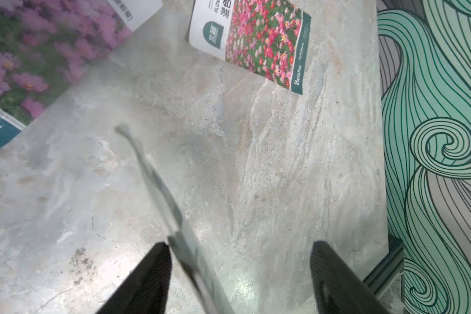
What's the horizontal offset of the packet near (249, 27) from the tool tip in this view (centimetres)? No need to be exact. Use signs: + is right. +1
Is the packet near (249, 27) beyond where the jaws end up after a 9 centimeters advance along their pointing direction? Yes.
